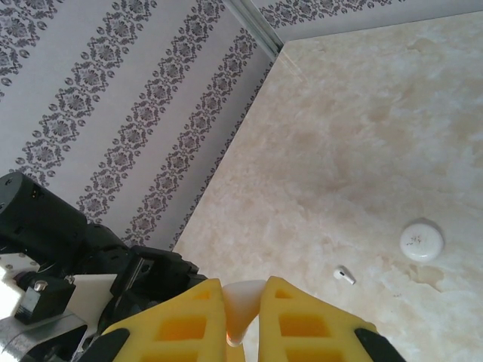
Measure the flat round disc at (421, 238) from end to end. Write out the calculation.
Physical span ≈ 4.8 cm
Opposite edges: (421, 223), (421, 261)
Apparent span = 261 - 223 = 38 px
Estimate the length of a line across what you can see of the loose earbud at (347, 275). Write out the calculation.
Physical span ≈ 3.0 cm
Opposite edges: (335, 269), (354, 279)
Apparent span = √((354 - 335)² + (279 - 269)²) = 21 px
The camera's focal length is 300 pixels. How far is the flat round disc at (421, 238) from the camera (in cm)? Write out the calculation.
Depth = focal length · physical span / apparent span = 300 · 4.8 / 38 = 37.9 cm
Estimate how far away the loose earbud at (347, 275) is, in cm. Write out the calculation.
Depth = focal length · physical span / apparent span = 300 · 3.0 / 21 = 42.9 cm
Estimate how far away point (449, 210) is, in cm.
38.7
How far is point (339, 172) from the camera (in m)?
0.52
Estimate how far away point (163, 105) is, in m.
0.71
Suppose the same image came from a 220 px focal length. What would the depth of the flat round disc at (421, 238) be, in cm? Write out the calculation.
Depth = focal length · physical span / apparent span = 220 · 4.8 / 38 = 27.8 cm
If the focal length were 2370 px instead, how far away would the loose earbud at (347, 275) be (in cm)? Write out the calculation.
Depth = focal length · physical span / apparent span = 2370 · 3.0 / 21 = 338.6 cm
